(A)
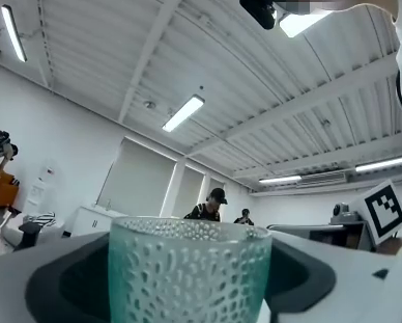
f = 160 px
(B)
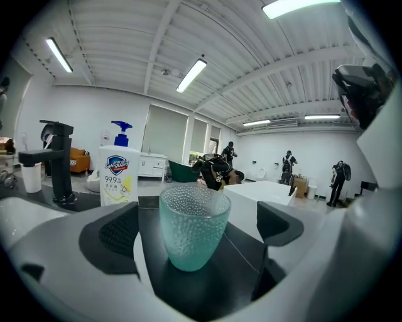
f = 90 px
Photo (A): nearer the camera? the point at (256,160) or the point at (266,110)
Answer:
Between the point at (256,160) and the point at (266,110), the one more in the foreground is the point at (266,110).
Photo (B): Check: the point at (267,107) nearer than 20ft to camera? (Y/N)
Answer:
Y
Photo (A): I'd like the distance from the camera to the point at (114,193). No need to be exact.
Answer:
The z-distance from the camera to the point at (114,193) is 10ft.
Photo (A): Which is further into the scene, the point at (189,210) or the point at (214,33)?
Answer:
Comparing the point at (189,210) with the point at (214,33), the object at greater depth is the point at (189,210).
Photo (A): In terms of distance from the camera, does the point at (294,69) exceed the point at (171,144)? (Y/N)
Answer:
N
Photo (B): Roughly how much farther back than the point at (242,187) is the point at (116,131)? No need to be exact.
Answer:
The point at (116,131) is more remote from the camera than the point at (242,187) by 3ft.
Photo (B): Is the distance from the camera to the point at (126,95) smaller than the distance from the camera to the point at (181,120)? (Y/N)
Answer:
Y
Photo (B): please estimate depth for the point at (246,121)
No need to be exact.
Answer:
In camera coordinates, the point at (246,121) has a depth of 13ft.
